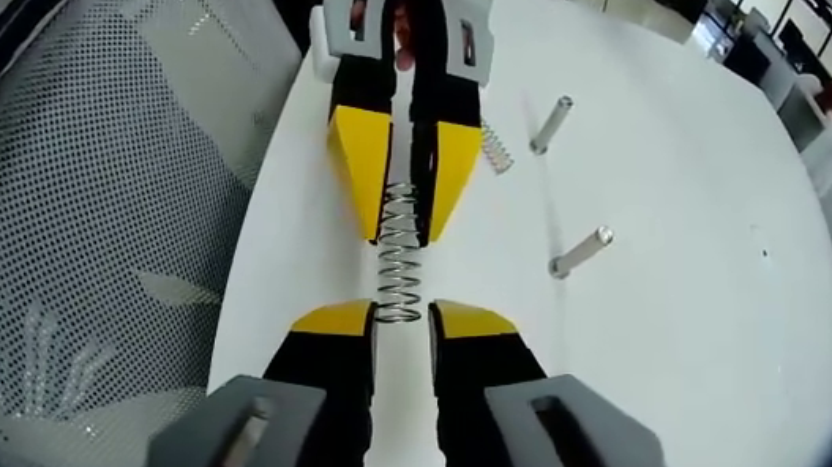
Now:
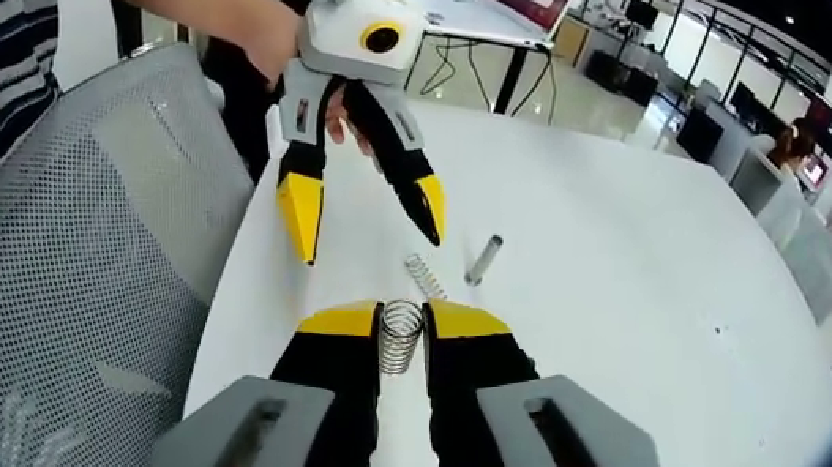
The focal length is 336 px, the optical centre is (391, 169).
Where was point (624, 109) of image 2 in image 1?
[673, 22]
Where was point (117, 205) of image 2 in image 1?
[153, 89]
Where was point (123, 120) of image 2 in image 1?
[156, 2]
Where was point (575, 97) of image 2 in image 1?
[625, 1]
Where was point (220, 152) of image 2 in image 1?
[265, 29]
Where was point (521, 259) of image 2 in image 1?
[584, 142]
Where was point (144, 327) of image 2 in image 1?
[186, 219]
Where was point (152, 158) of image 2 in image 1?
[190, 37]
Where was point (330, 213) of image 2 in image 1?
hidden
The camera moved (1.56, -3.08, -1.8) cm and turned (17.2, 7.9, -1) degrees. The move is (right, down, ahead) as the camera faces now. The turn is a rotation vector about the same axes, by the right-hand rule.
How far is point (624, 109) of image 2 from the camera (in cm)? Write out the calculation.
Match in image 1: (673, 22)
Lens distortion: too large to triangulate
Estimated depth ≈ 352.4 cm
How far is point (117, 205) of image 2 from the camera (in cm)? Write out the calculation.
Match in image 1: (153, 89)
Lens distortion: too large to triangulate
Estimated depth ≈ 17.8 cm
